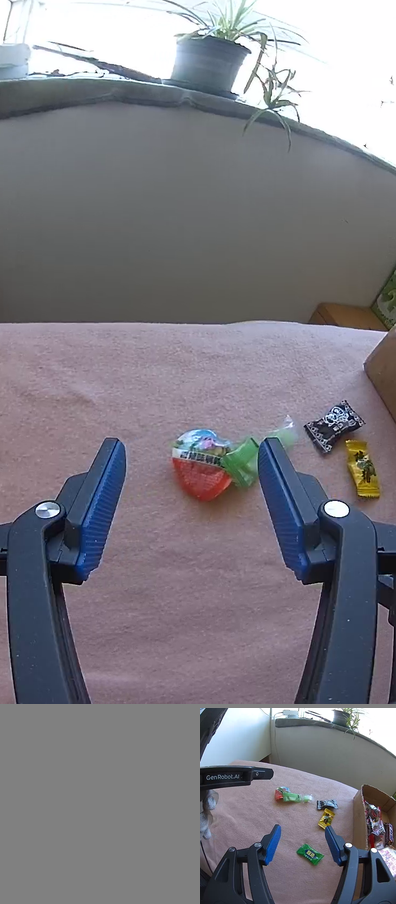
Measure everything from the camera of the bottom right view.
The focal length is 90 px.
Seen from the camera, the green candy seen at x=310, y=854 lies at a depth of 15.1 cm.
In terms of distance to the camera, between the spot at x=245, y=810 and the open cardboard box seen at x=359, y=813 the larger belongs to the spot at x=245, y=810.
Relative to the camera, the yellow candy seen at x=326, y=819 sits at a depth of 19.3 cm.
As the crow flies, the open cardboard box seen at x=359, y=813 to the yellow candy seen at x=326, y=819 is 7.5 cm.
The spot at x=300, y=799 appears at a camera distance of 23.5 cm.
The direct distance between the green candy seen at x=310, y=854 and the spot at x=300, y=799 works out to 13.5 cm.
